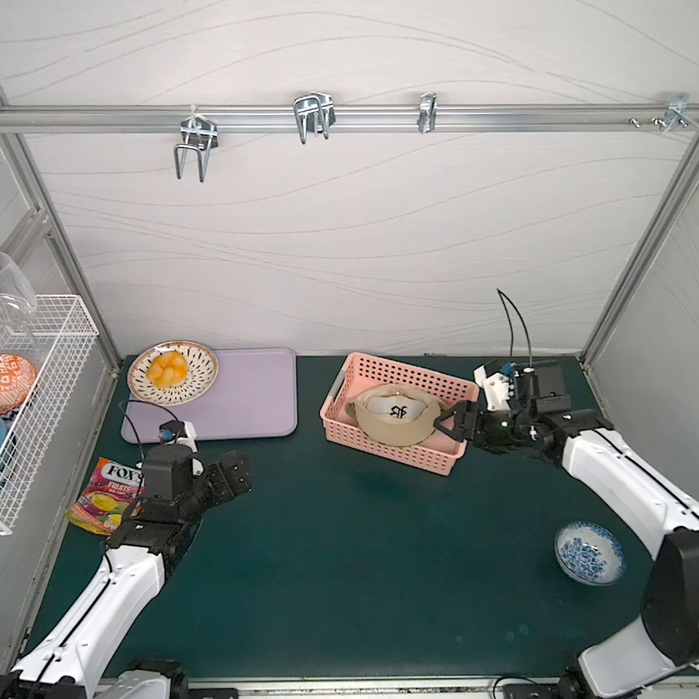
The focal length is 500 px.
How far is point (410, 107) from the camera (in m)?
0.82
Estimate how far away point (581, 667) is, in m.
0.66
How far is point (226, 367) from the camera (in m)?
1.21
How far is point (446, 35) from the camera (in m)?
0.76
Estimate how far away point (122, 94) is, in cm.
81.6
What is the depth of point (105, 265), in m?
1.05
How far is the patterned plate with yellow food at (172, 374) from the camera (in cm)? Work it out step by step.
Edges: (127, 374), (218, 374)
True size ≈ 20.6 cm
Apparent size = 218 - 127 = 91 px
Distance from the camera = focal length * true size / apparent size = 500 * 20.6 / 91 = 113.2 cm
